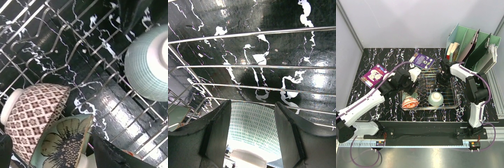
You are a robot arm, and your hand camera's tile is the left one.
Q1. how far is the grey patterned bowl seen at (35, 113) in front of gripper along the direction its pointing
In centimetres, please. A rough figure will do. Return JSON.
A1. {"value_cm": 5}

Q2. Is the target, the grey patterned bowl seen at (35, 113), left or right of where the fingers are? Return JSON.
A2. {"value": "left"}

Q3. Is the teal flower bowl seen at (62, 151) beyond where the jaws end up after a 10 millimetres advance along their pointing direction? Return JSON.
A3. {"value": true}

